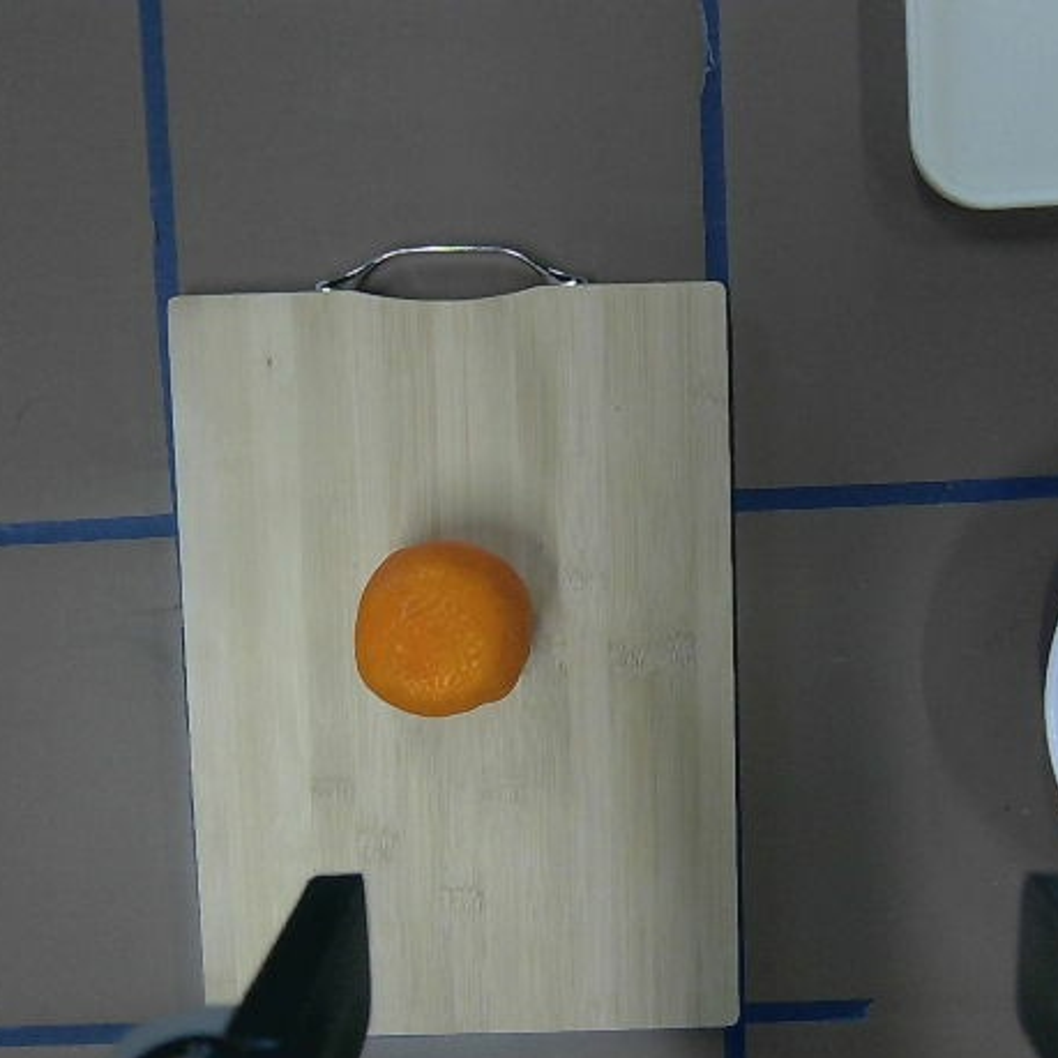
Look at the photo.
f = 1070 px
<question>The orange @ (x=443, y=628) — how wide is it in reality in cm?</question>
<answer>6.9 centimetres</answer>
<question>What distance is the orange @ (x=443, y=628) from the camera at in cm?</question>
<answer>41.3 centimetres</answer>
